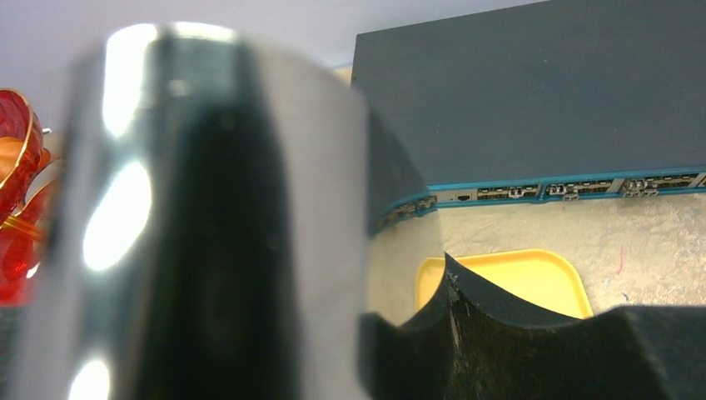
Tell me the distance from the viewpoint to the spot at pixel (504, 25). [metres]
0.471
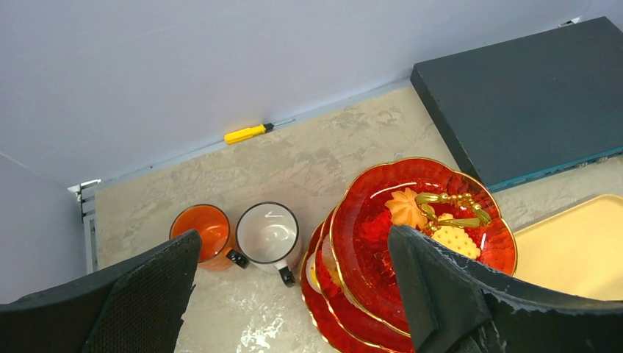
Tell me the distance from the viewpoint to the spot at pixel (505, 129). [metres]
0.555
